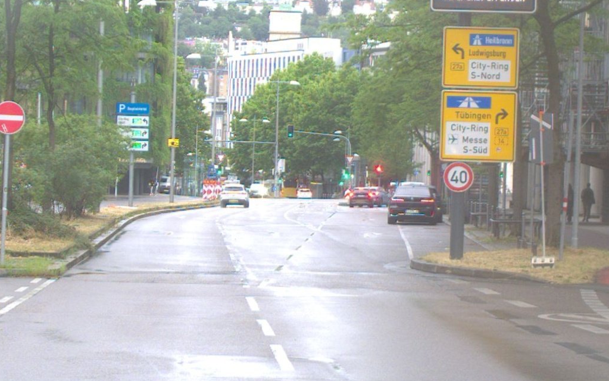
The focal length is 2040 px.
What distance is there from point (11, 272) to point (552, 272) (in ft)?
32.1

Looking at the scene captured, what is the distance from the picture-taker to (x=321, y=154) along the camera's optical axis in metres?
41.2

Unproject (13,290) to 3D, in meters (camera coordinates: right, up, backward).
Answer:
(-4.45, -1.52, -31.04)

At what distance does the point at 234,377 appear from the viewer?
1739 centimetres

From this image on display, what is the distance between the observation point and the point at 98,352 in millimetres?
19808

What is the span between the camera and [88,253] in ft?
140

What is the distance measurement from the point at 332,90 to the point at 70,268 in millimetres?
7201

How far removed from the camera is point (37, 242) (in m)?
44.0

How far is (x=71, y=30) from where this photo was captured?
57632 mm

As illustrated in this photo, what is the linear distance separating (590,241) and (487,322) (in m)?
21.8

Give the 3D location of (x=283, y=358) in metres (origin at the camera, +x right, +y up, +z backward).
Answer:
(-0.20, -1.59, -19.42)

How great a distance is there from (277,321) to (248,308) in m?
2.46

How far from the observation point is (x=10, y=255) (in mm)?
40268

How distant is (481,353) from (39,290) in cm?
1190

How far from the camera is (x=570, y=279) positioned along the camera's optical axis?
36.6 meters

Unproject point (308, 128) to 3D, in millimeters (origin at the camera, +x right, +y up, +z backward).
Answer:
(84, 1244, -41414)

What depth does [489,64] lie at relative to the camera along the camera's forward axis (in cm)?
4108
